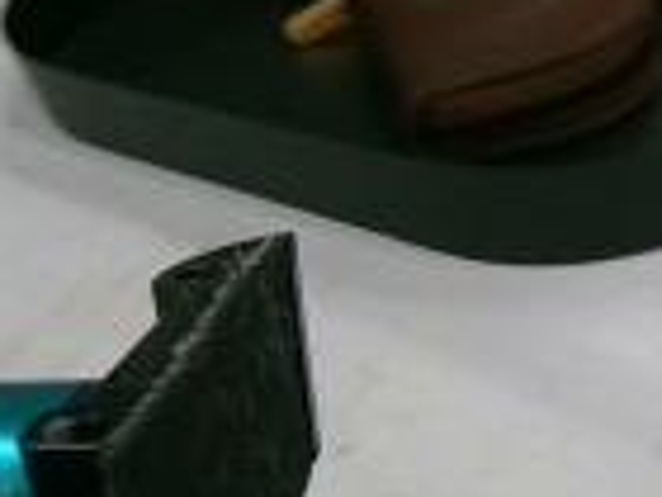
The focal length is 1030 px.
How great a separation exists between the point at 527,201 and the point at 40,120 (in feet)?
0.687

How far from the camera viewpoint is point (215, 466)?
9.0 centimetres

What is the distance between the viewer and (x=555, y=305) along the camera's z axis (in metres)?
0.245

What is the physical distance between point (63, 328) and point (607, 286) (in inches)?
5.64

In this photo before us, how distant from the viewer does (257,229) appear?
305mm

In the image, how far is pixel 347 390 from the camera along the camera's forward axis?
0.243 meters

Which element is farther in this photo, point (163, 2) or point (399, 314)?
point (163, 2)

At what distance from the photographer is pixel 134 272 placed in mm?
305

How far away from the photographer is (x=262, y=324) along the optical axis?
101 millimetres

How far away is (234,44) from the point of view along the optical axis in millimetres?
401

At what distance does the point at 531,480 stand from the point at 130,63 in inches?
10.17

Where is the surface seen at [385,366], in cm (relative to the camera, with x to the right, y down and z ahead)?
(1.3, 2.8, 24.6)

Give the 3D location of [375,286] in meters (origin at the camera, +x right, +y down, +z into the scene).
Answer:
(0.012, 0.010, 0.270)

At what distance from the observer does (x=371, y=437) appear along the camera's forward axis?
22.9cm

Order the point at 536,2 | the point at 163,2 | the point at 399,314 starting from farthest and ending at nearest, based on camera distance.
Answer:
the point at 163,2, the point at 536,2, the point at 399,314

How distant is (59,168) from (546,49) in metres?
0.166

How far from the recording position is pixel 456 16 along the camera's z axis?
1.015ft

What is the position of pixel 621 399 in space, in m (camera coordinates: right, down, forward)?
(0.063, 0.033, 0.215)

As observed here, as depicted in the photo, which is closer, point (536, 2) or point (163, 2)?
point (536, 2)

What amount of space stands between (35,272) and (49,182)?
0.048m

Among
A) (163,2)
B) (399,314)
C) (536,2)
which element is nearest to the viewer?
(399,314)

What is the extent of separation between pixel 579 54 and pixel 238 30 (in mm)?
165
